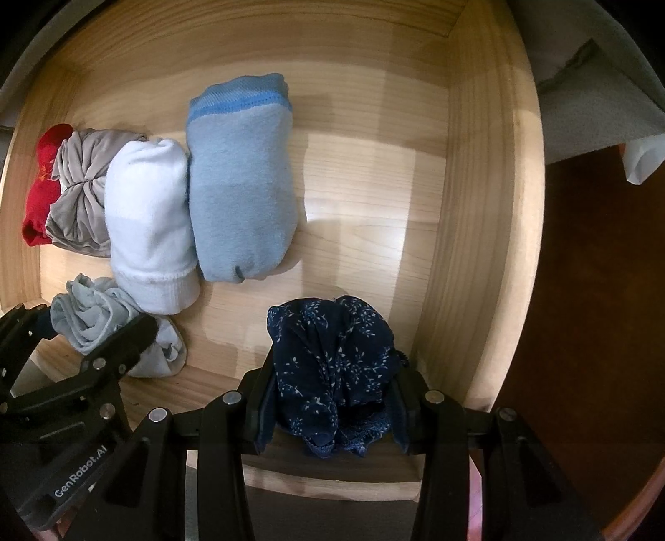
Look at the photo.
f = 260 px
- What's the distance to the navy underwear seen at (x=333, y=367) from the camera position? Tell me briefly.
- Approximately 3.5 inches.
- Estimate how far from the lens the surface at (x=343, y=206) is. Tell me briefly.
- 7.1 inches, roughly.
- Find which of the surface at (x=304, y=381) and the surface at (x=203, y=103) lies farther from the camera. Tell me briefly.
- It's the surface at (x=203, y=103).
- What's the 3D distance the surface at (x=460, y=180) to the navy underwear seen at (x=333, y=367)? Tell me briefly.
- 5.5 inches or so.
- Does the surface at (x=460, y=180) lie beyond 3 inches of the camera? (Y/N)
- Y
- Depth reading at the surface at (x=240, y=72)? Tell me briefly.
- Its depth is about 6.5 inches.
- How far from the camera would you say the surface at (x=315, y=459) is? Tell me briefly.
- 4.6 inches or so.
- Quick one: depth of the surface at (x=279, y=253)? Tell me briefly.
- Close to 6.1 inches.
